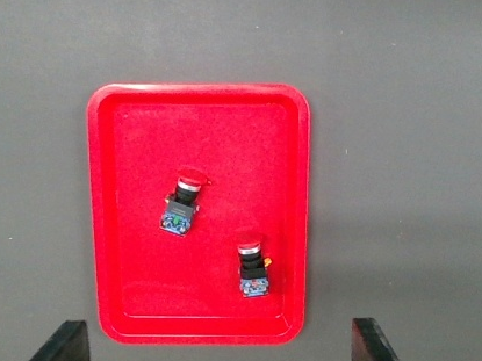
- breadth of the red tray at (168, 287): 26.9 centimeters
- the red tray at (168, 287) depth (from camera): 59.8 centimeters
